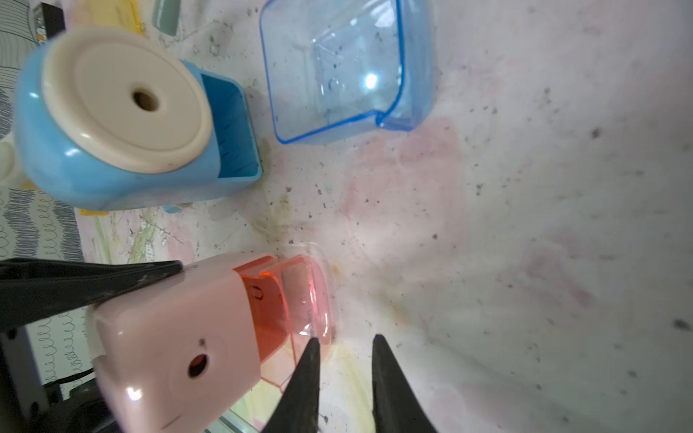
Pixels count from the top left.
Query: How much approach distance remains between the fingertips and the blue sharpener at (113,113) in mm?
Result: 23 millimetres
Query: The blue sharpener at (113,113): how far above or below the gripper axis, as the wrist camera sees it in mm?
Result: 79 millimetres up
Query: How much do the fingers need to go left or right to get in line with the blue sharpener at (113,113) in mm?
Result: 78 millimetres left
